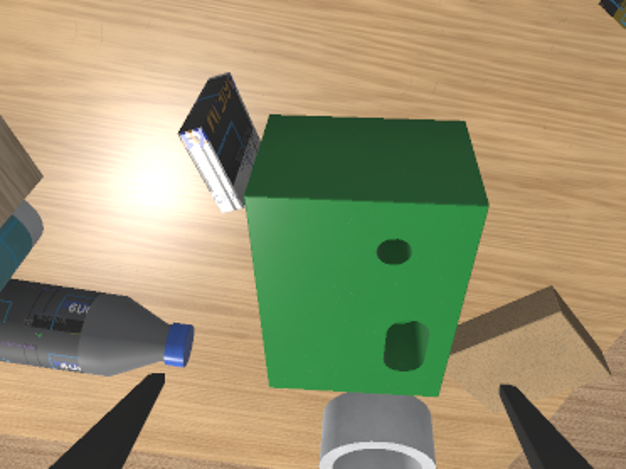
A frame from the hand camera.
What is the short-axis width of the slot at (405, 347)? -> 0.02 meters
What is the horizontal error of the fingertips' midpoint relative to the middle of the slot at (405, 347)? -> 0.09 meters
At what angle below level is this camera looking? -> 49°
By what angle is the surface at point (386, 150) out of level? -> 90°
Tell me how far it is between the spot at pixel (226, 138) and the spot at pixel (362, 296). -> 0.10 meters
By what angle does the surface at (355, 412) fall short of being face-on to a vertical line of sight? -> 90°
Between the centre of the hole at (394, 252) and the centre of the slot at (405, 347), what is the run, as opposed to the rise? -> 0.07 meters
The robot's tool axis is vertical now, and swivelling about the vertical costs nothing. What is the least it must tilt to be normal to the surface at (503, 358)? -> 0°
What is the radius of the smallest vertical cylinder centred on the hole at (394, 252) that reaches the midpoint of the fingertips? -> 0.03 meters
